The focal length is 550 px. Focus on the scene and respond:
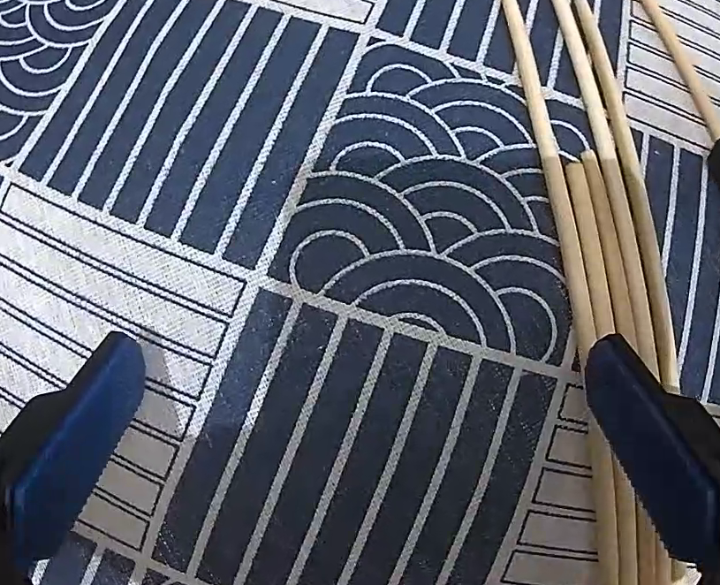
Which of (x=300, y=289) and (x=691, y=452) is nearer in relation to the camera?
(x=691, y=452)

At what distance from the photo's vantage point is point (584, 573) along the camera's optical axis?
0.368ft

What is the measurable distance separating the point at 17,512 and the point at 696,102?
0.19m

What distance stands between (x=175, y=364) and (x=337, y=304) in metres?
0.04

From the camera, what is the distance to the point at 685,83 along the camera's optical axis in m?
0.14

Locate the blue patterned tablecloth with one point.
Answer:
(204, 161)

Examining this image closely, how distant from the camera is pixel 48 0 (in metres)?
0.13

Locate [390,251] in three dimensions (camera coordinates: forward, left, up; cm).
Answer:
(12.5, -0.7, 0.9)

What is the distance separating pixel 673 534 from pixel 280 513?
79 millimetres

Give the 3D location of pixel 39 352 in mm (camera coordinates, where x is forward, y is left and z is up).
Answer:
(116, 77, -18)

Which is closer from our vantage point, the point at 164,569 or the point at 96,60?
the point at 164,569

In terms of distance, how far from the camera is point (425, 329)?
0.12 meters

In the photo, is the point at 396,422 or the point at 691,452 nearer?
the point at 691,452

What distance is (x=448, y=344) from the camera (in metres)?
0.12

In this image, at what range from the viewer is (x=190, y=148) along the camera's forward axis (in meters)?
0.13

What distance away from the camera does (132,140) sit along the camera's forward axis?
12.7 cm

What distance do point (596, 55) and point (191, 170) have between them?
118 mm

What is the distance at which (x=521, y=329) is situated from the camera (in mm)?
123
